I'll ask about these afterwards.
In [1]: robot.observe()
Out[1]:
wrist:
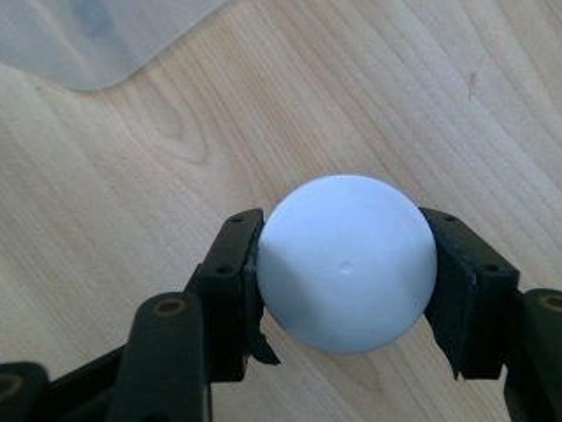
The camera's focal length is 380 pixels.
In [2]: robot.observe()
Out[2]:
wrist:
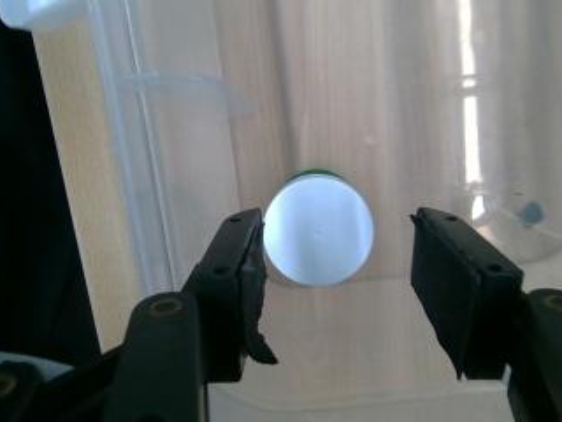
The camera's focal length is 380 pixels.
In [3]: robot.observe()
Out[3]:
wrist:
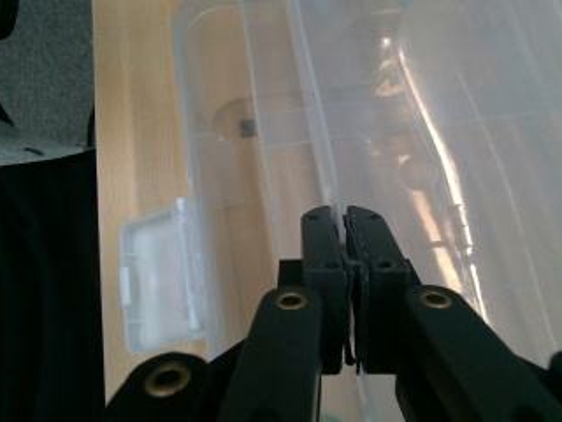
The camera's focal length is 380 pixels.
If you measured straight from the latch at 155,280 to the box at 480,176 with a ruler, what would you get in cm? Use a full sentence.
The direct distance between the latch at 155,280 and the box at 480,176 works out to 21.5cm.
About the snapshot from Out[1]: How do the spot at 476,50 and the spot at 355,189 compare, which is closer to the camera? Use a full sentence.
Between the spot at 476,50 and the spot at 355,189, the lens is nearest to the spot at 355,189.
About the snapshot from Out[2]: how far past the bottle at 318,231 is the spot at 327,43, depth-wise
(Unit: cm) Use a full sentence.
The extra depth of the spot at 327,43 over the bottle at 318,231 is 4.5cm.
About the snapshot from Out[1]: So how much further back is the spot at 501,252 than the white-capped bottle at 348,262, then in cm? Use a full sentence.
The depth gap between the white-capped bottle at 348,262 and the farther spot at 501,252 is 6.6cm.
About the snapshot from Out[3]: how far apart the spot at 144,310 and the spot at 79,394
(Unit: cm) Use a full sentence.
The 3D distance between the spot at 144,310 and the spot at 79,394 comes to 11.1cm.
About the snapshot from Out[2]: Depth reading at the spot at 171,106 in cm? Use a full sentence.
Seen from the camera, the spot at 171,106 lies at a depth of 19.1cm.
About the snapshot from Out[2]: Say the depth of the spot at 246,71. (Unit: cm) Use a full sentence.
The photo places the spot at 246,71 at a depth of 18.5cm.
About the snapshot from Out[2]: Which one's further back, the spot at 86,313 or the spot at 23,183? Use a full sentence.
As for the spot at 86,313 and the spot at 23,183, the farther away is the spot at 86,313.
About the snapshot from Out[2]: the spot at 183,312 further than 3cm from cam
Yes
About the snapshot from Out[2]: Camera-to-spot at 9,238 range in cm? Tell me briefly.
The depth of the spot at 9,238 is 22.4cm.
